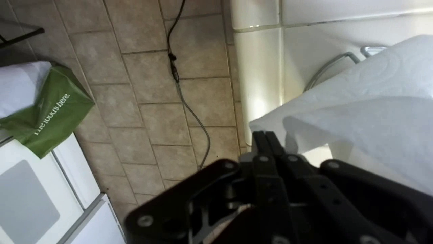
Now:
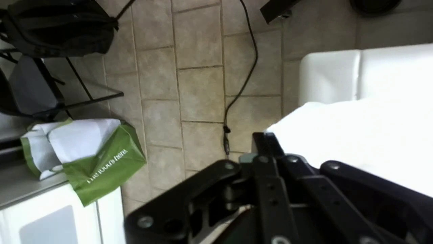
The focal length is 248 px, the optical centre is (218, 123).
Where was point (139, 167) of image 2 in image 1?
[88, 109]
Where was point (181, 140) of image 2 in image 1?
[126, 74]
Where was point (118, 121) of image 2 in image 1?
[48, 63]
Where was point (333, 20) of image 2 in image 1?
out of view
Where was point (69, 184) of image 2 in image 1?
[14, 140]
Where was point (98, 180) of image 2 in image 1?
[46, 130]
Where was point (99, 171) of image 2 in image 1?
[45, 121]
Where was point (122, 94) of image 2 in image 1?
[42, 30]
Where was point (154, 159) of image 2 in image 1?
[102, 99]
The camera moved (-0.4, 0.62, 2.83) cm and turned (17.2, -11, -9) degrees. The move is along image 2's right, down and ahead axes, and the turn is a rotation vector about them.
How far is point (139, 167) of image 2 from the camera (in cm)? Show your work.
Same point in image 1: (88, 109)
Lens distortion: small
With the camera's turn undone = (88, 109) rotated by (-17.2, 11, 9) degrees = (140, 167)
Shift in x = 140 - 139 = 1 px, too small to triangulate
Depth by eye: about 163.8 cm
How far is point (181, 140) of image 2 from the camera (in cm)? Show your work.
Same point in image 1: (126, 74)
Lens distortion: small
With the camera's turn undone = (126, 74) rotated by (-17.2, 11, 9) degrees = (181, 140)
Shift in x = 181 - 181 = 0 px, too small to triangulate
Depth by eye: about 154.1 cm
